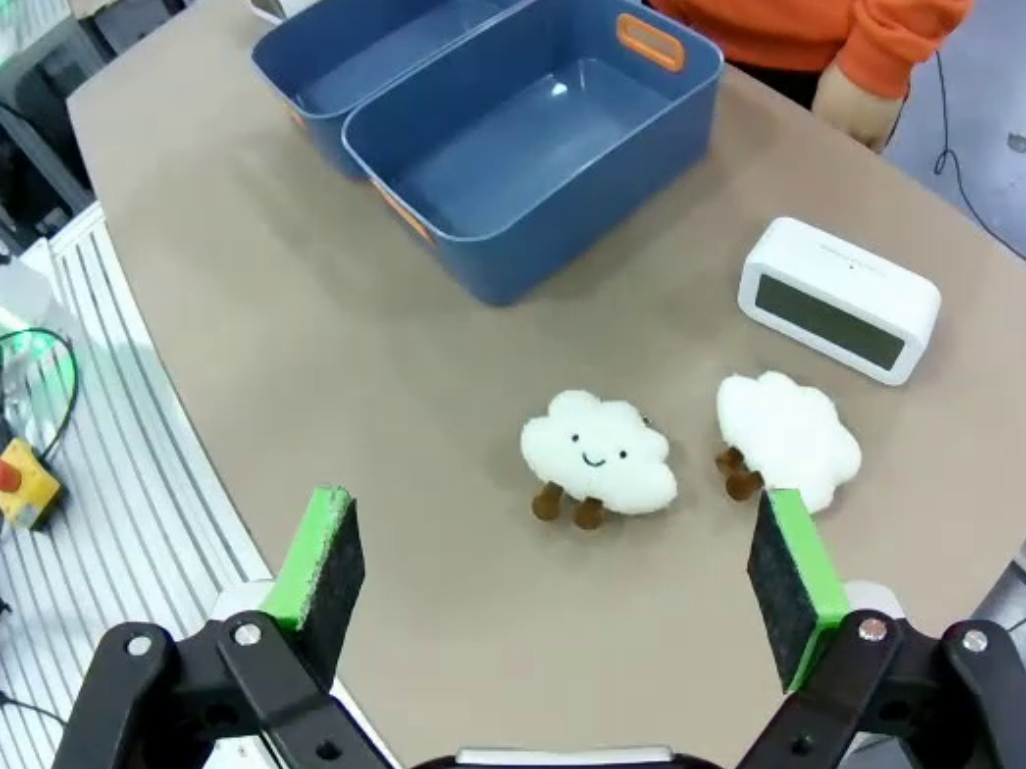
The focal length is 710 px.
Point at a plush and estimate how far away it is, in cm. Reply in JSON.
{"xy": [593, 450], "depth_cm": 43.3}
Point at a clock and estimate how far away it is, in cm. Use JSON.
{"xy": [862, 310], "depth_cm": 42.6}
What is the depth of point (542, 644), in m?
0.415
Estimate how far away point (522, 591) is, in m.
0.436
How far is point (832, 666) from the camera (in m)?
0.081
